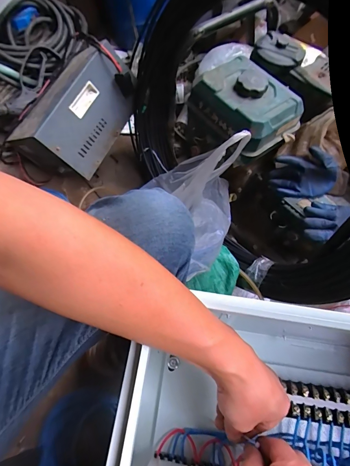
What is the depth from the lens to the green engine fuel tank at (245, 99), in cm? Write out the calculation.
Edges: (187, 102), (303, 102)
Actual size across the view: about 27.8 cm
Apparent size = 303 - 187 = 116 px
Focal length: about 290 px
Depth = focal length * actual size / apparent size = 290 * 27.8 / 116 = 69.5 cm
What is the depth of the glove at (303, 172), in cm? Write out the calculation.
Edges: (270, 172), (337, 172)
Actual size across the view: about 17.0 cm
Apparent size = 337 - 270 = 67 px
Depth = focal length * actual size / apparent size = 290 * 17.0 / 67 = 73.6 cm
